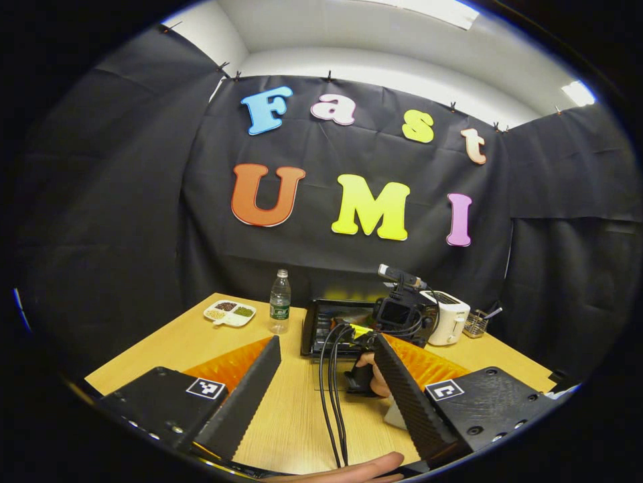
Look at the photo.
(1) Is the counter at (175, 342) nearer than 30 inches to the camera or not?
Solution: Yes.
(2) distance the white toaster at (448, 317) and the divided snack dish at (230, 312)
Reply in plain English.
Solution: ~25.9 inches
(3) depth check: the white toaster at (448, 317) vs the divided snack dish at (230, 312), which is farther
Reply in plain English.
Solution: My answer is the divided snack dish.
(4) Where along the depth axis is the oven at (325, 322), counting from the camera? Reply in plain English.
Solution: Somewhere near 18.0 inches.
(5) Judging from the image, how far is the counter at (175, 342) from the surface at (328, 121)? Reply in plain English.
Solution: I'd say 43.2 inches.
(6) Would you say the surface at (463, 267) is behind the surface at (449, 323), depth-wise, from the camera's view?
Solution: Yes.
